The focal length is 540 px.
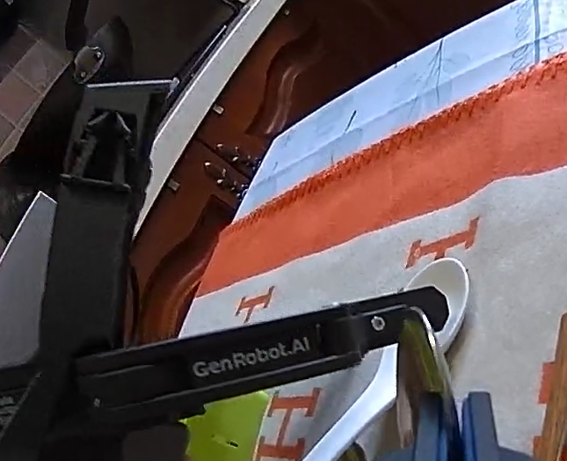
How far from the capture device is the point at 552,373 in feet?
0.526

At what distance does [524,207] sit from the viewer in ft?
0.728

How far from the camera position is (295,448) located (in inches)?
10.22

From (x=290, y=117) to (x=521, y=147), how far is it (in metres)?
0.593

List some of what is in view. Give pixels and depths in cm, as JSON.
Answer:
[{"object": "brown chopstick", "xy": [564, 392], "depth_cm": 15.2}, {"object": "white spoon", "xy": [362, 410], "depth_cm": 21.1}, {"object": "metal spoon", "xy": [424, 366], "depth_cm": 11.8}]

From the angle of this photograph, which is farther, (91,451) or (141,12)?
(141,12)

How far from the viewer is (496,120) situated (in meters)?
0.274

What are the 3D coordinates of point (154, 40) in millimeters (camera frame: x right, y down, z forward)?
(-283, -379, 1038)

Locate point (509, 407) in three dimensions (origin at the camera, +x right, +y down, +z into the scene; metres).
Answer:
(0.078, 0.064, 0.172)

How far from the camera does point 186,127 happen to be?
678 millimetres

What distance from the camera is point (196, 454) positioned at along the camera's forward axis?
0.266 m

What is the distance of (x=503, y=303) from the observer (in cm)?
20.2

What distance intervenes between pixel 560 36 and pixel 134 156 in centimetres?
26.3

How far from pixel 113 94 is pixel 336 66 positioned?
778 millimetres

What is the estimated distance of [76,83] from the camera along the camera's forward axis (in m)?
0.752

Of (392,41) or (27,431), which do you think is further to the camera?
(392,41)

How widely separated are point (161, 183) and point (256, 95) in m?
0.220

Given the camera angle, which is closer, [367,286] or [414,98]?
[367,286]
